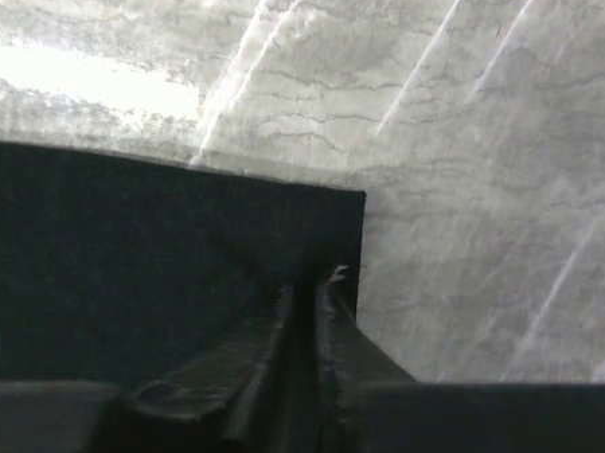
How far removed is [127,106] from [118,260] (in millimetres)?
44

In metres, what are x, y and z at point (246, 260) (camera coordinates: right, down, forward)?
(-0.016, 0.010, 0.155)

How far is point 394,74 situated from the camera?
0.468 feet

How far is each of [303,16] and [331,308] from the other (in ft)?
0.25

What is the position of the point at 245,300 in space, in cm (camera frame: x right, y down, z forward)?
(-1.7, 2.2, 15.8)

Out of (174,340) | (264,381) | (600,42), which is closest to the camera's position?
(264,381)

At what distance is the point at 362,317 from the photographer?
0.521 ft

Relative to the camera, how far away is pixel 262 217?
0.15 metres

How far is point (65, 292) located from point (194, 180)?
0.170 ft

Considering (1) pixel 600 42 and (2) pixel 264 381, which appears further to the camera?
(1) pixel 600 42

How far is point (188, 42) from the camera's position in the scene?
0.14 metres

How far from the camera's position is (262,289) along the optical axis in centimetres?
15.7

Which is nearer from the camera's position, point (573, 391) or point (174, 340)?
point (573, 391)

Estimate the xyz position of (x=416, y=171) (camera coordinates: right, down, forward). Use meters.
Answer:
(0.032, -0.016, 0.148)

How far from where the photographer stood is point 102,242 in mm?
155

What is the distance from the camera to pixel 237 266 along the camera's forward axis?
15.6cm

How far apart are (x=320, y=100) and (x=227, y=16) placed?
0.107 ft

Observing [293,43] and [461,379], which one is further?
[461,379]

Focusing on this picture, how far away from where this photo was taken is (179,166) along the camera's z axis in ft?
0.49

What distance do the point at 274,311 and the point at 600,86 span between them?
0.353 ft

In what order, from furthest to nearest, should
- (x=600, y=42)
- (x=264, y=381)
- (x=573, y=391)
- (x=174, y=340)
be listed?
(x=174, y=340) → (x=600, y=42) → (x=264, y=381) → (x=573, y=391)

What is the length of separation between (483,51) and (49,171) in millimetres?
125

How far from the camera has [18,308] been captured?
16.0 centimetres
